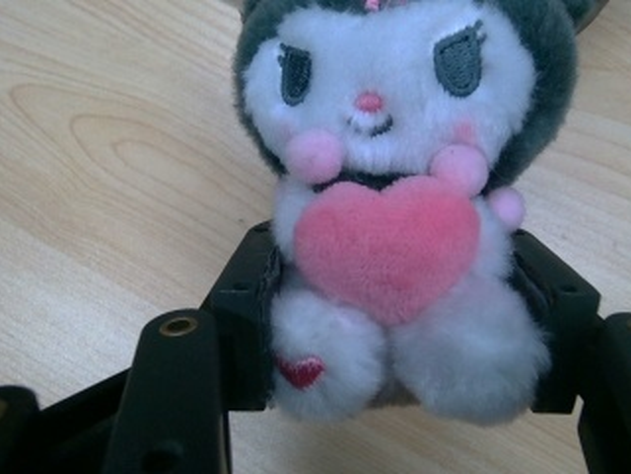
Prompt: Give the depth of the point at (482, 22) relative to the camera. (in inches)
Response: 2.6 in

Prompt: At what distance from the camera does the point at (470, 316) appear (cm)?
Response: 6.7 cm

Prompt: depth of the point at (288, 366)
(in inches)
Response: 3.0 in

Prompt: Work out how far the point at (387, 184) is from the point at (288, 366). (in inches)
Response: 1.4 in

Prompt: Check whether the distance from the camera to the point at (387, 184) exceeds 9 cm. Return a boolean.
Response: False

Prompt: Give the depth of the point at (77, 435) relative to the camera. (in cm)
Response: 6.4 cm

